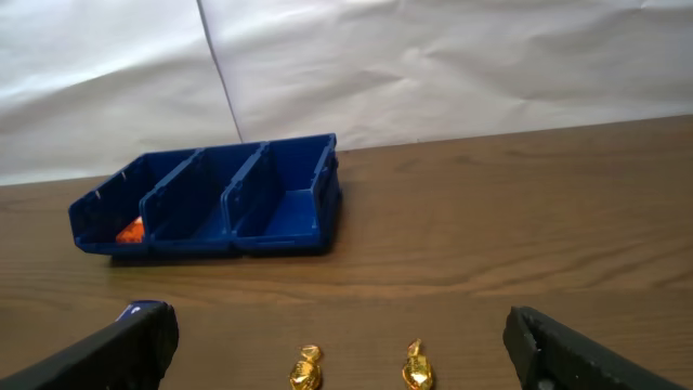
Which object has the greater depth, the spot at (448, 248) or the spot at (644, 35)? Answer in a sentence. The spot at (644, 35) sits farther back.
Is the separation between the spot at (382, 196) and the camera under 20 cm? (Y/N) N
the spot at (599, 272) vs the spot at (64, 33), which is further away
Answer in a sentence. That would be the spot at (64, 33).
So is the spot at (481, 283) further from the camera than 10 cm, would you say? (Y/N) Y
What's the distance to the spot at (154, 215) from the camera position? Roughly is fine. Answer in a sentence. The camera is 40 cm from the spot at (154, 215).
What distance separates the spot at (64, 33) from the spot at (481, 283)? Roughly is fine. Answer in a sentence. That's roughly 72 cm.
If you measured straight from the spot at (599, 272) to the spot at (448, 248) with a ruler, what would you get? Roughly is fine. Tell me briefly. About 13 cm apart.
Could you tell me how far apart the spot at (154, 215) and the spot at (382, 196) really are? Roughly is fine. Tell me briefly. Looks like 28 cm.
